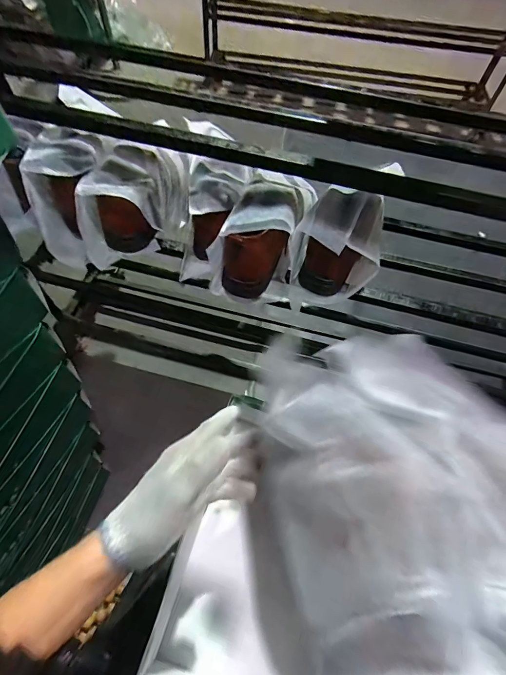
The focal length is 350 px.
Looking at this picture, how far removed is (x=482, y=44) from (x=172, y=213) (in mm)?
2215

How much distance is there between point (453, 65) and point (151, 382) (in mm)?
2354

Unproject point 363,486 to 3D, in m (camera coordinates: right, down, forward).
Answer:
(0.072, 0.097, 0.230)

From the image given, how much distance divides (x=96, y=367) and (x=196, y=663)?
38.22 inches

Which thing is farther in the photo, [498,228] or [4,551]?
[498,228]

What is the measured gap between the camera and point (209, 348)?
1253 mm

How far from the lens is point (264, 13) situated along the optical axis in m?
1.848

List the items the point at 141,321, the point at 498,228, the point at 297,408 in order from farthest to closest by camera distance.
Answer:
the point at 498,228, the point at 141,321, the point at 297,408

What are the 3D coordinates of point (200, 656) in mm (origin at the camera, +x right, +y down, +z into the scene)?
(-62, 374, 416)

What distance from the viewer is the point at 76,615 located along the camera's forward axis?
293mm

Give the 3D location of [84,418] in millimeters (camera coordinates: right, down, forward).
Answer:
(-364, 174, 766)

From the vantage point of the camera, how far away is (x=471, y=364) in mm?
1314

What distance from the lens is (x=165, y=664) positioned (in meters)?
0.413

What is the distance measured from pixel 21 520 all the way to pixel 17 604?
43.5cm

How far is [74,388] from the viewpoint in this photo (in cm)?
70.1

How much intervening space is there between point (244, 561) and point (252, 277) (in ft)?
1.444

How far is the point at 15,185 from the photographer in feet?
2.084

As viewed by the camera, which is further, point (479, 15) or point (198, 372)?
point (479, 15)

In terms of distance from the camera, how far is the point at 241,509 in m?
0.501

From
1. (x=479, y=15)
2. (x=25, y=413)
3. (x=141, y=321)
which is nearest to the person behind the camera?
(x=25, y=413)

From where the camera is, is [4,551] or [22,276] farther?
[4,551]

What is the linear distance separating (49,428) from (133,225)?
408mm

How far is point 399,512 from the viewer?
0.213 m
